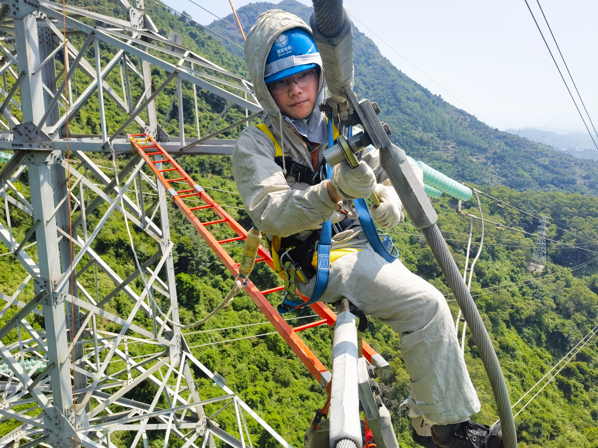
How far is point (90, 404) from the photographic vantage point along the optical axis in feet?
38.4

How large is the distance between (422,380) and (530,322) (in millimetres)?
41618

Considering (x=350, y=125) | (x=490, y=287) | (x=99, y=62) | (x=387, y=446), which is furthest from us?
(x=490, y=287)

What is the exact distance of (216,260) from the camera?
24547 millimetres

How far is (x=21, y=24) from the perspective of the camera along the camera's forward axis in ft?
13.9

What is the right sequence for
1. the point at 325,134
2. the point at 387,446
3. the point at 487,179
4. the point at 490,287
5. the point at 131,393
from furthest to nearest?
the point at 487,179
the point at 490,287
the point at 131,393
the point at 325,134
the point at 387,446

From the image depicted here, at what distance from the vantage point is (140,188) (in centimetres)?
631

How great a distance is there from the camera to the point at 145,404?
255 inches

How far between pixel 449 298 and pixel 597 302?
62.0 ft

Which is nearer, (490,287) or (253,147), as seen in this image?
(253,147)

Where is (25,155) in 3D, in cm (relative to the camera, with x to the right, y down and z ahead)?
(-289, -72, 457)

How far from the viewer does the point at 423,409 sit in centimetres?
200

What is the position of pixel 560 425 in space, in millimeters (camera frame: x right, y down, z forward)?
(17717, 13648, 29391)

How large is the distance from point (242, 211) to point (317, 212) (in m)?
27.4

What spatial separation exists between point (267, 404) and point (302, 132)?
64.8 feet

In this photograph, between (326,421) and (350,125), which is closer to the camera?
(350,125)

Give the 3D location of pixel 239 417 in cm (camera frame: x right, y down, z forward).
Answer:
(-81, 261, 585)

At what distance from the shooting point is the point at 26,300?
1552 centimetres

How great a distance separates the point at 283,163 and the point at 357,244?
589mm

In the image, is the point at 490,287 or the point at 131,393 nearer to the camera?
the point at 131,393

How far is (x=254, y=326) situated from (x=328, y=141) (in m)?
21.9

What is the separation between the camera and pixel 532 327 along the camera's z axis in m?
37.7

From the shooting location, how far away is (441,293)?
210 centimetres
